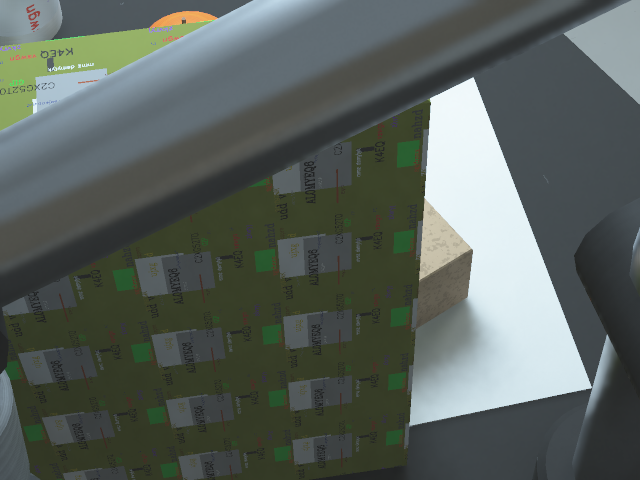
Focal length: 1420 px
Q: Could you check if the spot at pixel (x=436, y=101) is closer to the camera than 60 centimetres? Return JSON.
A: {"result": false}
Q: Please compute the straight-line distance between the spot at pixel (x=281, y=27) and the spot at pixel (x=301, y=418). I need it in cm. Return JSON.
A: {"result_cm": 33.1}
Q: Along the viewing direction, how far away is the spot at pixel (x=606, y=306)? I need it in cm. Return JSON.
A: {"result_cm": 57.8}
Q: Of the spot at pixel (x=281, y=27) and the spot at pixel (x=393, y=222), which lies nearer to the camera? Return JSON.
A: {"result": "spot at pixel (x=281, y=27)"}
